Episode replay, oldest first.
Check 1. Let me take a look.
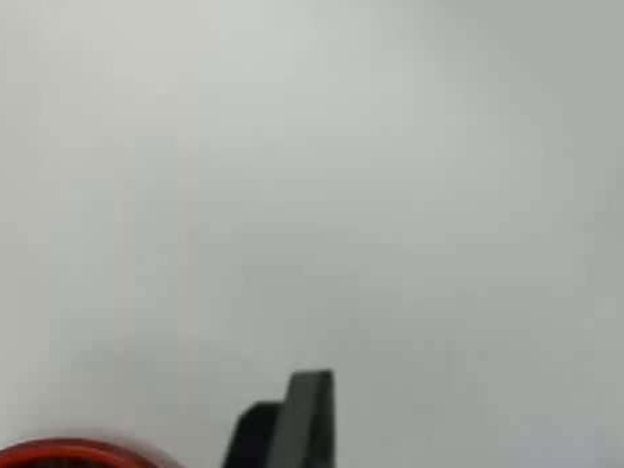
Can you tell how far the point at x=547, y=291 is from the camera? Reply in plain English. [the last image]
About 58.9 centimetres from the camera.
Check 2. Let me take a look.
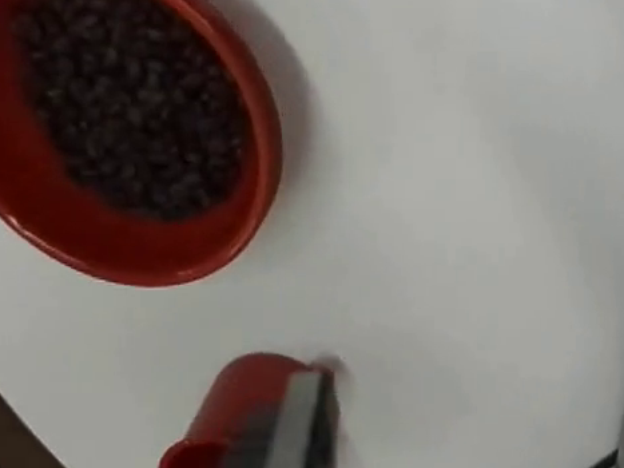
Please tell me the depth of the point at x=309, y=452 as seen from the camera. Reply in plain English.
Around 13.1 centimetres.
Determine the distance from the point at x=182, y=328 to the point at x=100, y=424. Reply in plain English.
It comes to 13.0 centimetres.
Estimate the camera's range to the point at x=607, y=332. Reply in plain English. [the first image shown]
Approximately 59.3 centimetres.
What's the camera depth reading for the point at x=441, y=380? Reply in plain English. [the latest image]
Approximately 56.7 centimetres.
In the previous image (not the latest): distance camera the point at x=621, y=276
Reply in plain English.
The camera is 58.6 centimetres from the point at x=621, y=276.
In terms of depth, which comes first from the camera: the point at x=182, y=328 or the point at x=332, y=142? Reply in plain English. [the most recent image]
It looks like the point at x=332, y=142 is nearer.
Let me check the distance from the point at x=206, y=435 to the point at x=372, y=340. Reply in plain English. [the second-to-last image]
Straight line: 11.8 centimetres.
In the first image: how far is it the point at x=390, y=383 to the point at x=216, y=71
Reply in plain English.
Around 21.2 centimetres.
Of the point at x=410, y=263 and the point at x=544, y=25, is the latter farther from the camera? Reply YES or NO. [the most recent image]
NO
